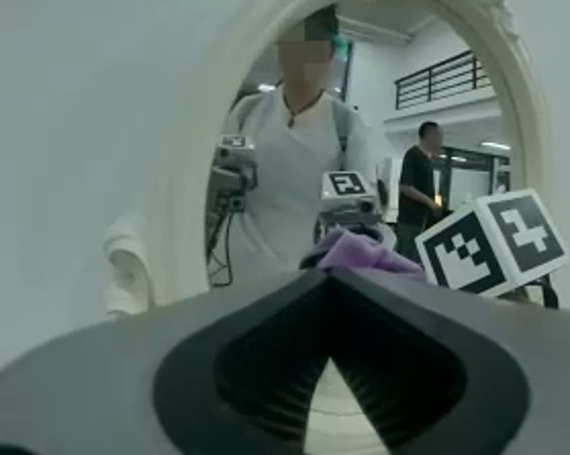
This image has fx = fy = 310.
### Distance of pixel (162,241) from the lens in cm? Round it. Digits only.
29

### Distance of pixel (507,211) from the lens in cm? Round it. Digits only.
19

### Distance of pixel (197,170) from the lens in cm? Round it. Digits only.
29

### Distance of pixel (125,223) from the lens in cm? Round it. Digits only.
28

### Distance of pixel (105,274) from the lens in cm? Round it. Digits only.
29

